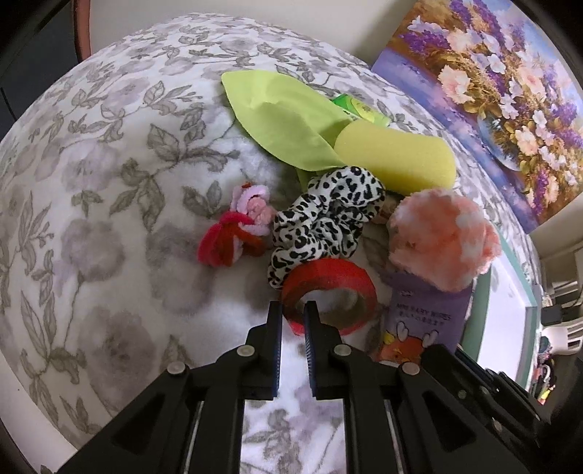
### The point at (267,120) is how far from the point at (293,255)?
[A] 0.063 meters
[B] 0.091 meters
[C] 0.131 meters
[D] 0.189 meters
C

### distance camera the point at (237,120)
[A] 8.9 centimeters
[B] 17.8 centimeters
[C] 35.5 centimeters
B

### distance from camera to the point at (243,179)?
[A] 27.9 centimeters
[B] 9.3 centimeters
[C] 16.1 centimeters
C

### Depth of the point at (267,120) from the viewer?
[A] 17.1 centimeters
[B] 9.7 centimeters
A

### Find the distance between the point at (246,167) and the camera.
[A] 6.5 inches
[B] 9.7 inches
A

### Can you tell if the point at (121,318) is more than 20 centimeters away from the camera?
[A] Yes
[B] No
B

